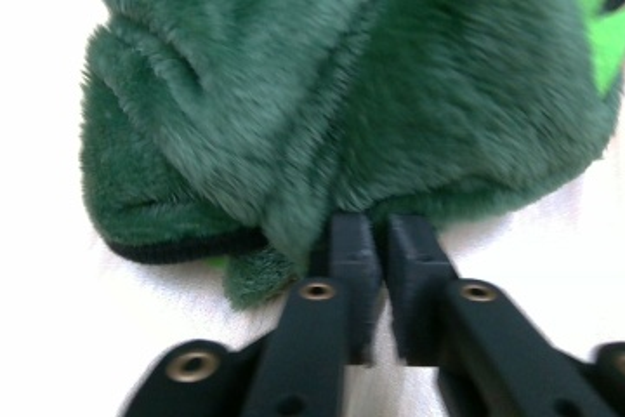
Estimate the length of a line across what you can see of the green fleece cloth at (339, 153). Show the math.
Physical span ≈ 12.6 cm
Edge pixels: (82, 153), (599, 153)
Span in pixels = 599 - 82 = 517 px
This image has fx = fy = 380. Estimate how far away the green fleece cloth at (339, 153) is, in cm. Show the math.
Depth = focal length × physical span / span in pixels = 380 × 12.6 / 517 = 9.3 cm
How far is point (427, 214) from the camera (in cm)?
9.5
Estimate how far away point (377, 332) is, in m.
0.094
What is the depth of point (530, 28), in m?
0.093
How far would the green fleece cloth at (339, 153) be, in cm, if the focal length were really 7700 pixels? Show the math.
Depth = focal length × physical span / span in pixels = 7700 × 12.6 / 517 = 187.7 cm
